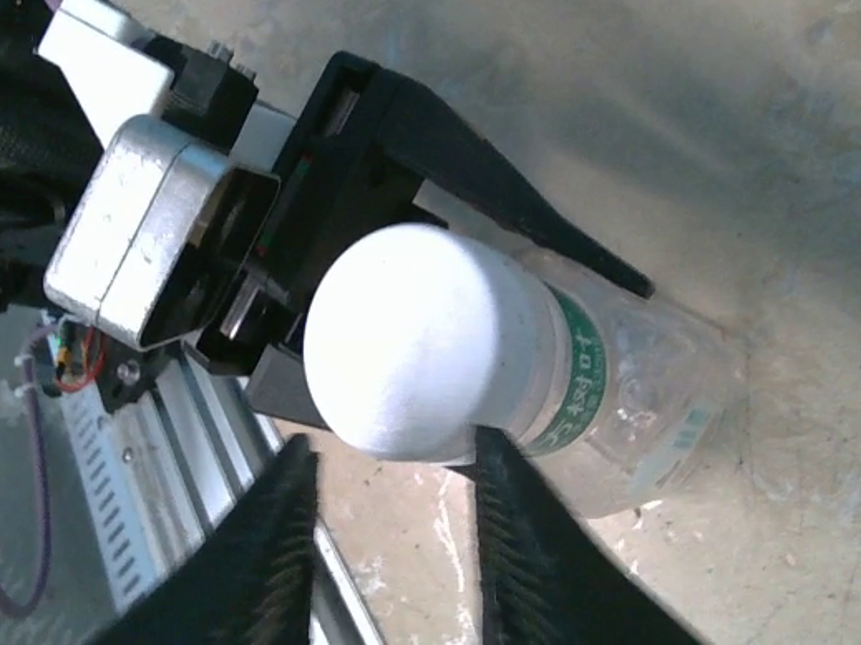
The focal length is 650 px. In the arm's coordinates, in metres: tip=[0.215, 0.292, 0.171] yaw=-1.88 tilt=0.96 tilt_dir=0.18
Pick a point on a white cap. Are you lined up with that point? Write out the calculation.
White cap: pixel (428, 329)
Going straight down, the gripper lands at: (561, 463)
Offset right in the picture ≈ 0.004 m
Offset up in the picture ≈ 0.020 m
Picture right, in the arm's axes = (cos(yaw), sin(yaw)) = (cos(-1.88), sin(-1.88)) = (-0.304, -0.953)
Picture up, in the arm's axes = (-sin(yaw), cos(yaw)) = (0.953, -0.304)
Move = offset right · picture right + offset up · picture up = 0.004 · (-0.304, -0.953) + 0.020 · (0.953, -0.304) = (0.018, -0.010) m
Target = tip + move = (0.215, 0.292) + (0.018, -0.010) = (0.233, 0.282) m
Distance to move = √(0.018² + (-0.010)²) = 0.021 m
Lined up (within 0.02 m)? 0.021 ≥ 0.02, so no
